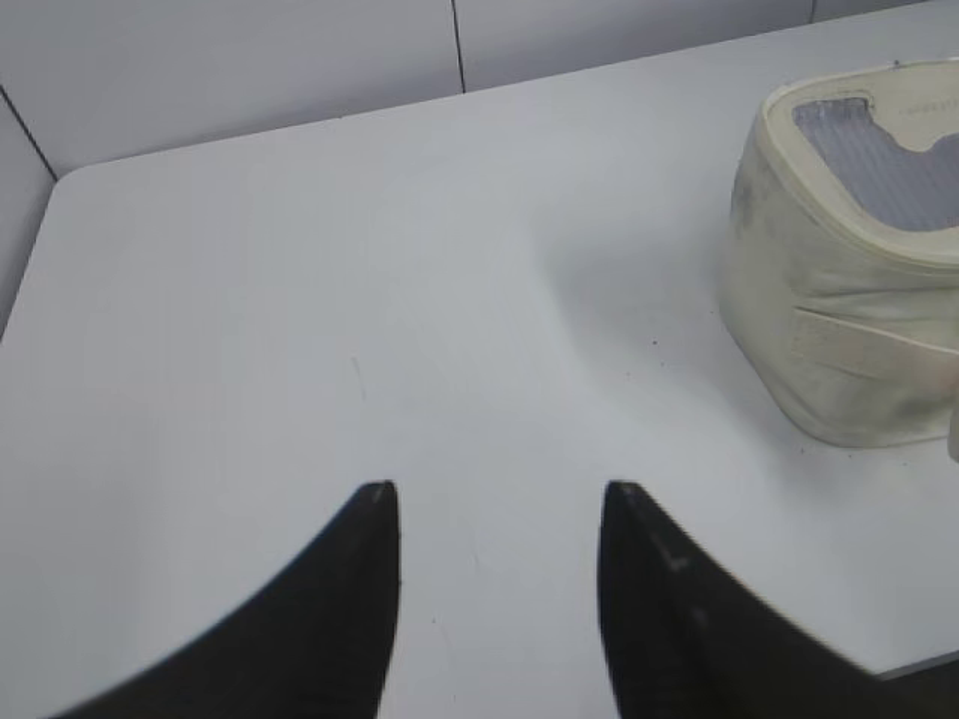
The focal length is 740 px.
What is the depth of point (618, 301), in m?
0.49
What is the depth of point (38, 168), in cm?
65.4
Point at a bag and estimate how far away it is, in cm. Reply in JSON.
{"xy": [841, 283], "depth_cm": 35.1}
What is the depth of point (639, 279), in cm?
50.8
